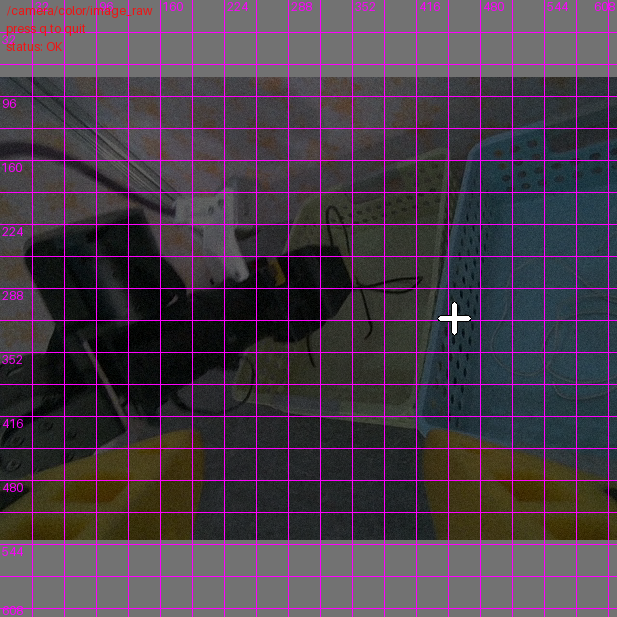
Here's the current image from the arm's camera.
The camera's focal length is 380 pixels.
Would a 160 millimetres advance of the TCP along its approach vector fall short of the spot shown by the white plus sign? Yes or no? yes
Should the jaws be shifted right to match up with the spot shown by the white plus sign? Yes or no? yes
